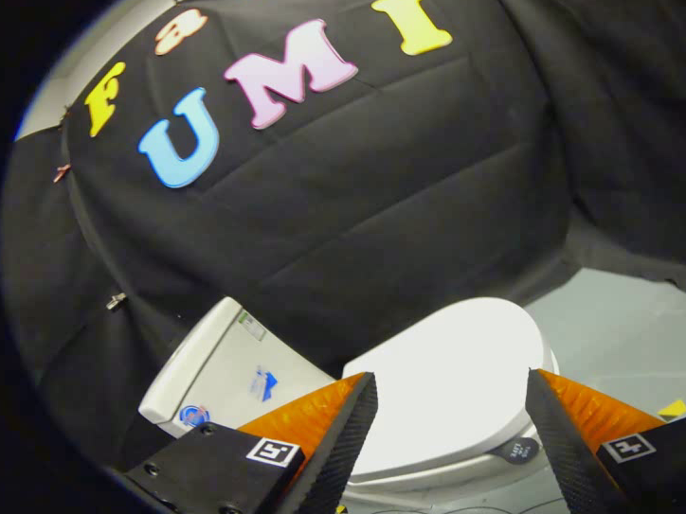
- Give an estimate of the distance between the spot at pixel (369, 330) and the spot at pixel (406, 47).
A. 101.4 cm B. 156.7 cm
- A. 101.4 cm
- What's the length of the vector from the white ceramic tank at (217, 369) to the pale grey floor at (672, 345)?
A. 194.0 cm B. 19.2 cm C. 89.8 cm D. 41.5 cm
- C. 89.8 cm
- how far past the pale grey floor at (672, 345) is the spot at pixel (379, 149), depth-wise
A. 92.7 cm B. 44.8 cm C. 191.8 cm D. 396.7 cm
- B. 44.8 cm
- please estimate depth for the spot at pixel (676, 293)
A. 42.6 cm B. 24.6 cm
- A. 42.6 cm
